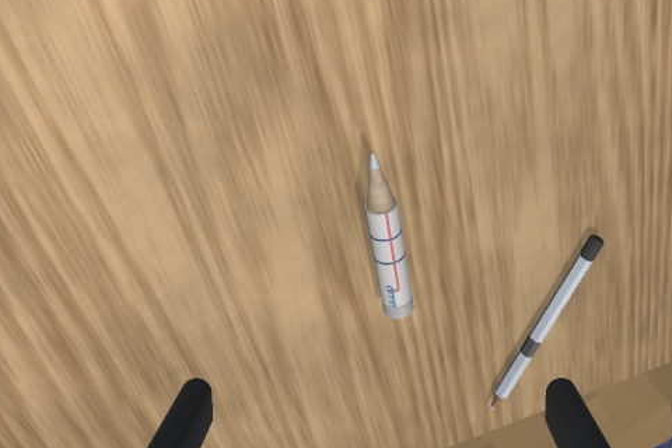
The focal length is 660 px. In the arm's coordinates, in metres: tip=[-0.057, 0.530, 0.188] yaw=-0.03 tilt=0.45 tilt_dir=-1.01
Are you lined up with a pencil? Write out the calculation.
Pencil: at (548, 318)
Where the gripper would land: (287, 127)
Gap right in the image ≈ 0.127 m
Gap up in the image ≈ -0.128 m
Image right, in the arm's axes = (cos(yaw), sin(yaw)) = (cos(-0.03), sin(-0.03)) = (1.000, -0.030)
Image up, in the arm's axes = (-sin(yaw), cos(yaw)) = (0.030, 1.000)
Move = gap right × image right + gap up × image up = 0.127 × (1.000, -0.030) + (-0.128) × (0.030, 1.000) = (0.123, -0.132) m
Target = tip + move = (-0.057, 0.530) + (0.123, -0.132) = (0.066, 0.398) m
Distance to move = √(0.123² + (-0.132)²) = 0.180 m
Lined up (within 0.02 m)? 0.180 ≥ 0.02, so no
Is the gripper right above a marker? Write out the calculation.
Marker: at (388, 244)
Where the gripper would land: (287, 127)
Gap right in the image ≈ 0.037 m
Gap up in the image ≈ -0.055 m
Image right, in the arm's axes = (cos(yaw), sin(yaw)) = (cos(-0.03), sin(-0.03)) = (1.000, -0.030)
Image up, in the arm's axes = (-sin(yaw), cos(yaw)) = (0.030, 1.000)
Move = gap right × image right + gap up × image up = 0.037 × (1.000, -0.030) + (-0.055) × (0.030, 1.000) = (0.035, -0.056) m
Target = tip + move = (-0.057, 0.530) + (0.035, -0.056) = (-0.022, 0.474) m
Distance to move = √(0.035² + (-0.056)²) = 0.066 m
Lined up (within 0.02 m)? 0.066 ≥ 0.02, so no
